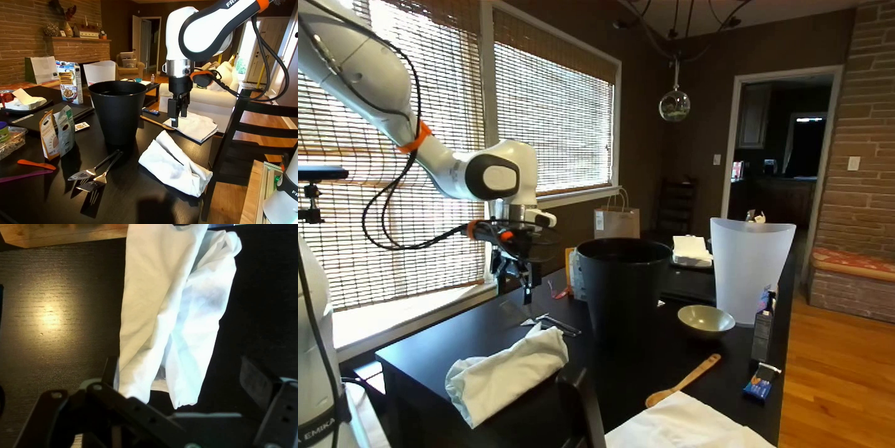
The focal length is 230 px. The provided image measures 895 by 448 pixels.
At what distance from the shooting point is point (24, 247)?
3.449 ft

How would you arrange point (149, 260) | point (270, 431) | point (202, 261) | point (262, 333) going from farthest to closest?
1. point (262, 333)
2. point (149, 260)
3. point (202, 261)
4. point (270, 431)

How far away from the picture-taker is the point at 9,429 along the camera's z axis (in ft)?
1.337

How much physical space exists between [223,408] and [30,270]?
39.5cm

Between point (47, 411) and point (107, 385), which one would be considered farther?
point (107, 385)

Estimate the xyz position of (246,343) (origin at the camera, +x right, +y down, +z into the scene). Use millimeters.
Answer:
(159, 12, 382)

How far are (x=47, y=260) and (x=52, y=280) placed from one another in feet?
0.098

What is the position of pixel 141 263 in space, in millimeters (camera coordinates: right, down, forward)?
(-12, -108, 338)

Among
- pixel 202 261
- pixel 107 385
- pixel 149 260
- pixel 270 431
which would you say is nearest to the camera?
pixel 270 431

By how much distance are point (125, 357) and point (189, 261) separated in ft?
0.565

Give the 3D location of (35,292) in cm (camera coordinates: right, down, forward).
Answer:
(-18.1, -6.9, 35.7)

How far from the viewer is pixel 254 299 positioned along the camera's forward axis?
1.200ft

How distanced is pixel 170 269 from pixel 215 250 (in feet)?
0.231

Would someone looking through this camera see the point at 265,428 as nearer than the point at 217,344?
Yes

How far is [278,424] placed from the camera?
0.084m

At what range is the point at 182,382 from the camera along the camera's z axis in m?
0.330

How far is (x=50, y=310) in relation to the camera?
14.31 inches

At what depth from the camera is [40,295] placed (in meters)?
0.358

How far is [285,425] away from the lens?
0.084 metres

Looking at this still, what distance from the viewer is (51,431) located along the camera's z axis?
8.4 centimetres

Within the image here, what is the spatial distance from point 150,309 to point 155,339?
88mm

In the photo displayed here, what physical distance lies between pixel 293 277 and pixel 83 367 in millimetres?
365

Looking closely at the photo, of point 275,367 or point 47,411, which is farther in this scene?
point 275,367
